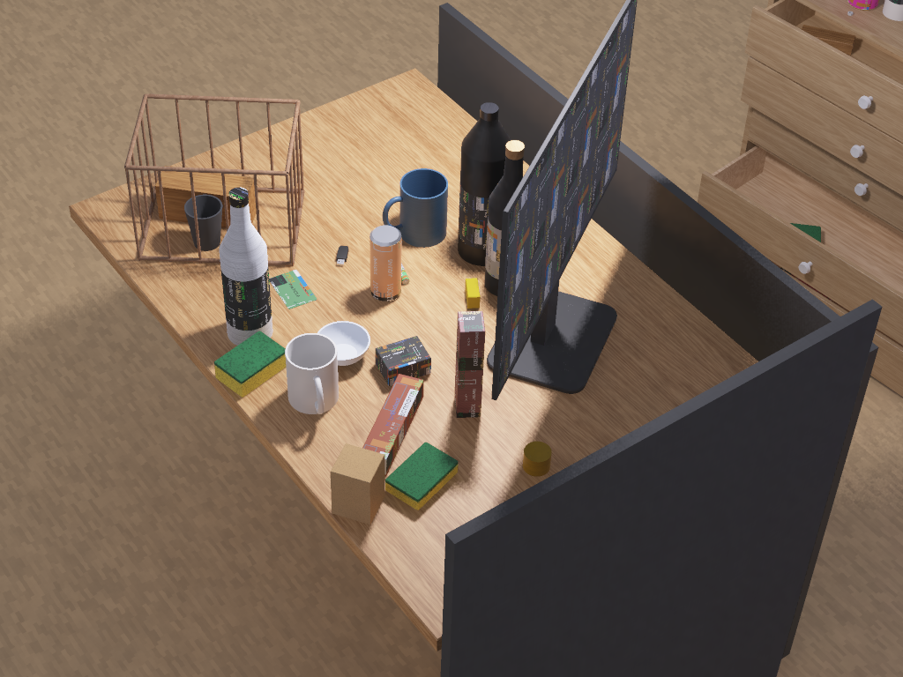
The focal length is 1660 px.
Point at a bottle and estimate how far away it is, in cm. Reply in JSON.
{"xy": [480, 182], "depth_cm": 278.5}
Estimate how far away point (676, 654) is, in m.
2.793
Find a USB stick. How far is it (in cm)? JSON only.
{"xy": [342, 255], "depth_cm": 291.4}
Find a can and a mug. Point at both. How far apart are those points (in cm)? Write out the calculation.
Can: pixel (385, 263), depth ≈ 277.8 cm
Mug: pixel (312, 373), depth ≈ 259.0 cm
Difference in the image plane ≈ 21.0 cm
Depth difference = 277.8 − 259.0 = 18.8 cm
Distance = √(difference in the image plane² + depth difference²) = √(21.0² + 18.8²) = 28.2 cm
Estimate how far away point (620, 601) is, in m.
2.535
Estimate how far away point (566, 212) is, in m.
2.584
